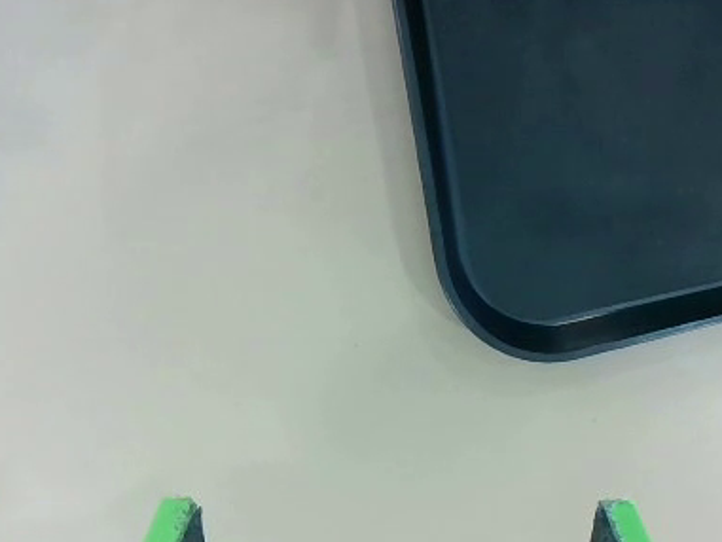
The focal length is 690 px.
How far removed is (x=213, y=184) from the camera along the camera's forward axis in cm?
28.1

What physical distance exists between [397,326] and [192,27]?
158 millimetres

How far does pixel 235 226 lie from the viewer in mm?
286

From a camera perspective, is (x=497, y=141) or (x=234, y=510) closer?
(x=497, y=141)

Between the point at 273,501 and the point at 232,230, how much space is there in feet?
0.435

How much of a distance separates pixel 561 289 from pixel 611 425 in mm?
84

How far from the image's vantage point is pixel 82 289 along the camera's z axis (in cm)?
28.3

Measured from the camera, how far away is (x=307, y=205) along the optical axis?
11.33 inches

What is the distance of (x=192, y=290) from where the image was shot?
0.289 metres

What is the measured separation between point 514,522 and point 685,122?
222mm

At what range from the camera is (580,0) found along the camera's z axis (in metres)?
0.278

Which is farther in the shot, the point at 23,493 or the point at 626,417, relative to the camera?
the point at 626,417

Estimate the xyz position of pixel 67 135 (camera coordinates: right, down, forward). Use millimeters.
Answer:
(-124, -59, 268)

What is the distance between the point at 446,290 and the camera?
0.290 metres

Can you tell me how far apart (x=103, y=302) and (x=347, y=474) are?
14.0 centimetres

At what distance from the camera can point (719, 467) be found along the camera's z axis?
349 millimetres

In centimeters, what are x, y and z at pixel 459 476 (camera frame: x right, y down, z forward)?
(4.9, 10.2, 32.7)

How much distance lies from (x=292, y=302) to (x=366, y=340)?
3.7 cm

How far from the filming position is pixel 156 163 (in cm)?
27.6

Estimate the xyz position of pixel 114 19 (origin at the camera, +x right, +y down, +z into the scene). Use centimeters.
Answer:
(-10.2, -10.6, 26.0)

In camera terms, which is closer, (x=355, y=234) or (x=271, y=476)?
(x=355, y=234)
